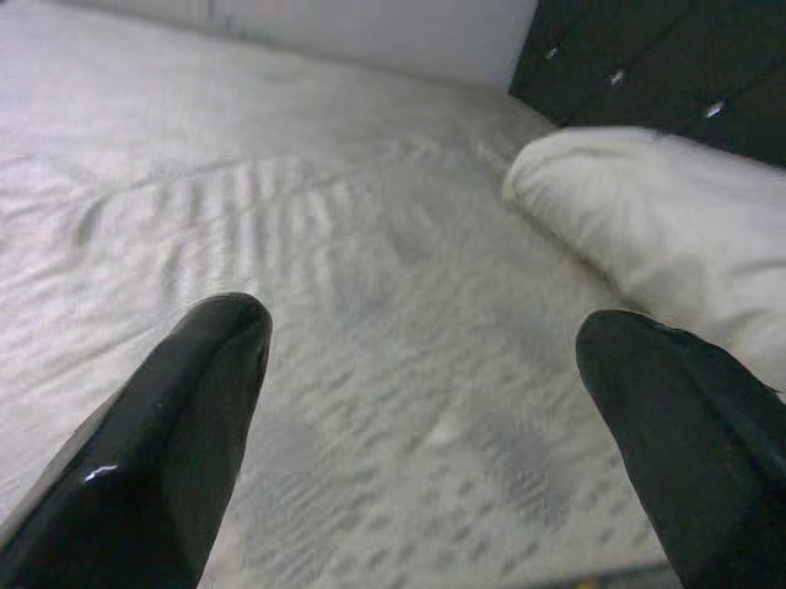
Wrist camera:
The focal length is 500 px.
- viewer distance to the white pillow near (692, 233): 50 centimeters
